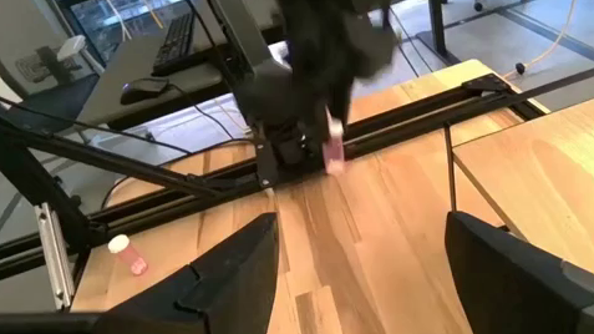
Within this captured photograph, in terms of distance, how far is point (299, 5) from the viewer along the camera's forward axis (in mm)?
359

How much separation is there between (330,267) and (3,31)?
8.136ft

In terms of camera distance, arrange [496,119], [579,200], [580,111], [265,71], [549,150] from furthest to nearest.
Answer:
1. [496,119]
2. [265,71]
3. [580,111]
4. [549,150]
5. [579,200]

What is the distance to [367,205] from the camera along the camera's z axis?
0.56 meters

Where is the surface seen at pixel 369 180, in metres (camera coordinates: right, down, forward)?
(0.110, 0.019, 0.602)

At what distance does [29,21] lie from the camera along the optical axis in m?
2.27

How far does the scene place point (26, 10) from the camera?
7.409 ft

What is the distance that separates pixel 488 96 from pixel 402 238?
12.37 inches

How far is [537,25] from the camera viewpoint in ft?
8.11

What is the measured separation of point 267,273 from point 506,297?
4.9cm

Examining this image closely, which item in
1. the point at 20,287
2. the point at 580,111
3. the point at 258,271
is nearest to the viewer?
the point at 258,271

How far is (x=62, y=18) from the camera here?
7.765ft

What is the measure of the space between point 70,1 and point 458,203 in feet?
11.60

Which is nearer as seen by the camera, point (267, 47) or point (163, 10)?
point (267, 47)

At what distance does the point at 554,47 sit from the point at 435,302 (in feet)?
7.91

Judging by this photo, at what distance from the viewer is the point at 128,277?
595mm

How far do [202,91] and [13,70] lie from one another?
1892 millimetres

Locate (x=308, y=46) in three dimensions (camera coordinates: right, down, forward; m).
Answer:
(0.011, -0.108, 0.361)

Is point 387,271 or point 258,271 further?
point 387,271

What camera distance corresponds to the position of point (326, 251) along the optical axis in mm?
521

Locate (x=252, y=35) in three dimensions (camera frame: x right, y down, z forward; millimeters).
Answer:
(-59, -179, 552)

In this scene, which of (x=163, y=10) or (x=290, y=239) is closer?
(x=290, y=239)

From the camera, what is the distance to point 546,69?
210.4cm
